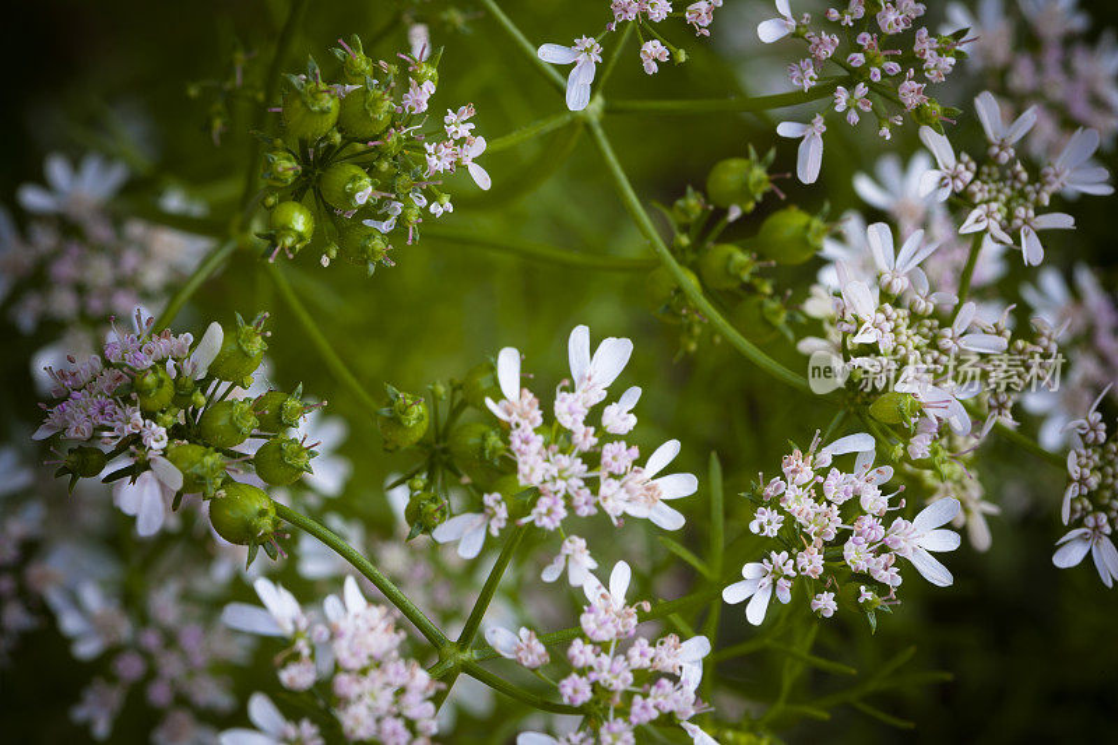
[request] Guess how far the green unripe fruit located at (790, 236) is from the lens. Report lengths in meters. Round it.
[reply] 0.07 m
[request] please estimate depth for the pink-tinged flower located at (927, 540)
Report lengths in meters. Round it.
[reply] 0.07 m
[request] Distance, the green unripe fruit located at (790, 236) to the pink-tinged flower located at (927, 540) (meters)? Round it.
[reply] 0.02 m
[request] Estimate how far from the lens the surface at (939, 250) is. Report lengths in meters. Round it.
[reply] 0.10 m
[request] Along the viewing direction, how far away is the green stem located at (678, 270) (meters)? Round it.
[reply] 0.07 m
